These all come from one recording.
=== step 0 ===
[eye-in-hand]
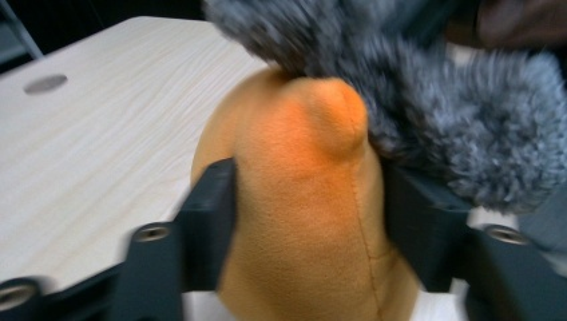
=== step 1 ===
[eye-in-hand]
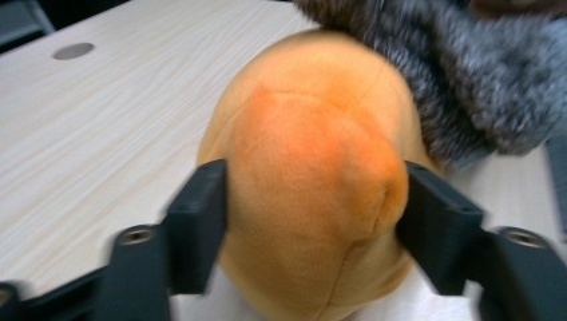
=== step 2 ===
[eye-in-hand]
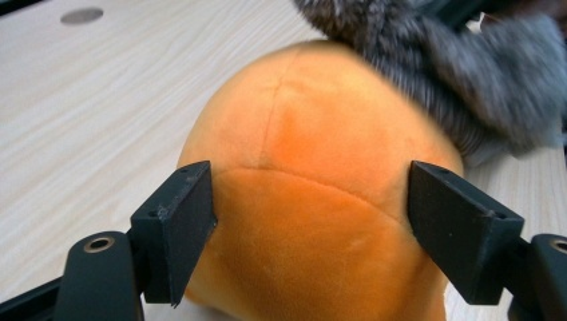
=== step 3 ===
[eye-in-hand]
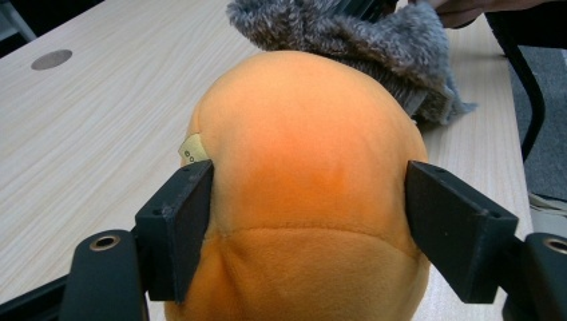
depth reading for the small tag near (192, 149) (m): 0.098
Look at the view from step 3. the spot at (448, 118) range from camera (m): 0.233
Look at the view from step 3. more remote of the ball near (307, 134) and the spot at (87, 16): spot at (87, 16)
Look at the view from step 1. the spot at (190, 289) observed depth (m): 0.070
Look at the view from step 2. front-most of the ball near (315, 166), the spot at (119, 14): ball near (315, 166)
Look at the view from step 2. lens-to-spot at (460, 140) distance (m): 0.103
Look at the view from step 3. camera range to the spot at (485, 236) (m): 0.066
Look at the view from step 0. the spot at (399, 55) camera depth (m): 0.087
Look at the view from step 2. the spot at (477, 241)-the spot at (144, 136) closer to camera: spot at (477, 241)
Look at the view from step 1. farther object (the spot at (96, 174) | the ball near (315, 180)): spot at (96, 174)
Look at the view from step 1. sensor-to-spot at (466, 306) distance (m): 0.142
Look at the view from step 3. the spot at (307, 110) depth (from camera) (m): 0.091
